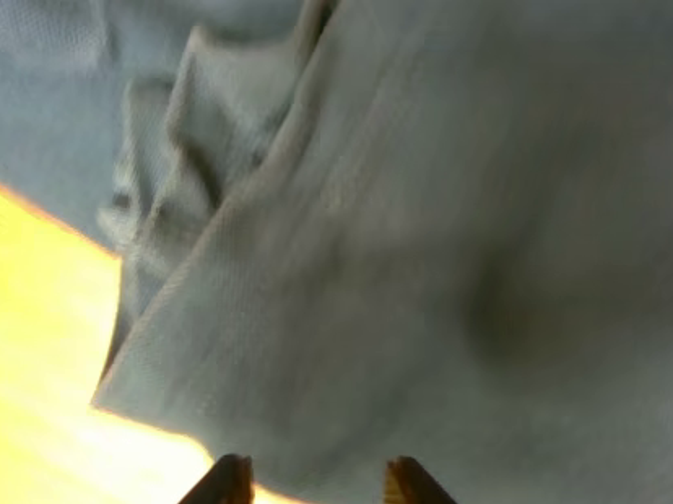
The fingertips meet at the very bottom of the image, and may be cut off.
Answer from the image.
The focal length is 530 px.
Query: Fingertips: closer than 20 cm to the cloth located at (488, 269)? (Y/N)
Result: Y.
